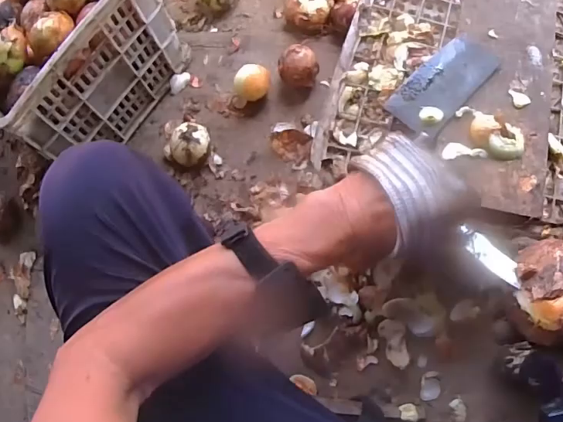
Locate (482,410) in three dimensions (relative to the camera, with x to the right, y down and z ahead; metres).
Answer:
(0.303, 0.337, 0.686)

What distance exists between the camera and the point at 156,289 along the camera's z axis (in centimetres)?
32.8

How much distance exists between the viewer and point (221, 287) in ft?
1.088

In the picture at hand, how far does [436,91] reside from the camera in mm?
526

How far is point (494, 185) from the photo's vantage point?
49.6cm

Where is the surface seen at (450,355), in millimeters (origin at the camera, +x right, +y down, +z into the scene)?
(261, 240, 716)

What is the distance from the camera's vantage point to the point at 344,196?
37.0 centimetres

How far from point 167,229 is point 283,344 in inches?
17.12

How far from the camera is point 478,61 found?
20.63 inches

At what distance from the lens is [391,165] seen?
1.169 ft

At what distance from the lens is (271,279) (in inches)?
13.55

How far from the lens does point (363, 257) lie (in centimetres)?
74.0

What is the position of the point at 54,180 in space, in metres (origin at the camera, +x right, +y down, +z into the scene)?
(-0.189, -0.019, 0.357)
